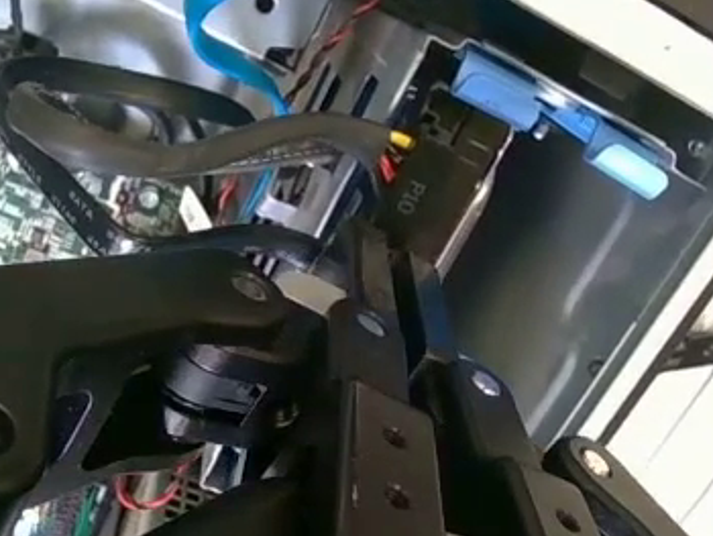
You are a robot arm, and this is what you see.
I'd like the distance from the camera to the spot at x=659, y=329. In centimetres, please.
16.8
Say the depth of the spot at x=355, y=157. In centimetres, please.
15.6
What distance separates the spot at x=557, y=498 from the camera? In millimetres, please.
98
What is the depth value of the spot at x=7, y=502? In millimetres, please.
68
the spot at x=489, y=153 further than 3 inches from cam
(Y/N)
Y.
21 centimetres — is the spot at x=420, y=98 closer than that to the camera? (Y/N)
Y.
